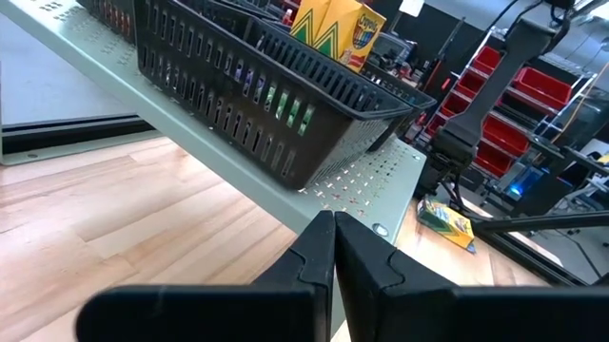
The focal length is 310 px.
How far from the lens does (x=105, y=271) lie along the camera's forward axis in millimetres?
240

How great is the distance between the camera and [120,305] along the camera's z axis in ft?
0.114

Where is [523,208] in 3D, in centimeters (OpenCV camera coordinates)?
(244.4, 39.1, 343.9)

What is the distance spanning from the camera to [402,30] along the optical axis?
4.026 m

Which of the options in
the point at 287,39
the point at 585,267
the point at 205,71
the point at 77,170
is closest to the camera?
the point at 205,71

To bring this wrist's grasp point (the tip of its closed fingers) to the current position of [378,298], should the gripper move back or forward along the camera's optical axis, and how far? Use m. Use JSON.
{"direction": "back", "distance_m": 0.051}

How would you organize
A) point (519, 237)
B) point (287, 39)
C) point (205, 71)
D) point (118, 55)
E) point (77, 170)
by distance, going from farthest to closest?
point (519, 237) → point (77, 170) → point (287, 39) → point (118, 55) → point (205, 71)

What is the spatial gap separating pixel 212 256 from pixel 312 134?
20.8 centimetres

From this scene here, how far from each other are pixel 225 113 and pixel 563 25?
67.8 centimetres

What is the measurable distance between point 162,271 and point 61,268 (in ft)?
0.230

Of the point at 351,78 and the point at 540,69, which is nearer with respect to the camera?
the point at 351,78

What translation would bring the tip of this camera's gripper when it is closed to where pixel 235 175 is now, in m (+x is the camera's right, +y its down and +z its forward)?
(-0.047, -0.018, 0.050)

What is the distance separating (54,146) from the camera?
1.063 feet

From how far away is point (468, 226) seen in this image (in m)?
0.569

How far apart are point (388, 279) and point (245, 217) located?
0.320 m

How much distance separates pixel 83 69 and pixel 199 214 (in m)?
0.186

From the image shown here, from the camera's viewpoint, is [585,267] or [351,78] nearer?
[351,78]

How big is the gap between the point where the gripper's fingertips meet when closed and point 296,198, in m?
0.051

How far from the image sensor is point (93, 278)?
23.1cm

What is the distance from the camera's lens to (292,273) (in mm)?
64

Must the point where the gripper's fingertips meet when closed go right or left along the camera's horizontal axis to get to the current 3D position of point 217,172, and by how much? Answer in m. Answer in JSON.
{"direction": "left", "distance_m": 0.058}

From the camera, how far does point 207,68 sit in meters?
0.159

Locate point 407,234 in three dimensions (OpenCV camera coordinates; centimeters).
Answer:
(16.5, 9.9, 50.3)

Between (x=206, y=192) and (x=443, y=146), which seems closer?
(x=206, y=192)

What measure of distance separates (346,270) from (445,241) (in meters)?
0.521

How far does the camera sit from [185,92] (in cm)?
17.5

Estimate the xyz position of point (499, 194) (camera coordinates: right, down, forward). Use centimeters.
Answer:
(225.7, 24.0, 359.2)
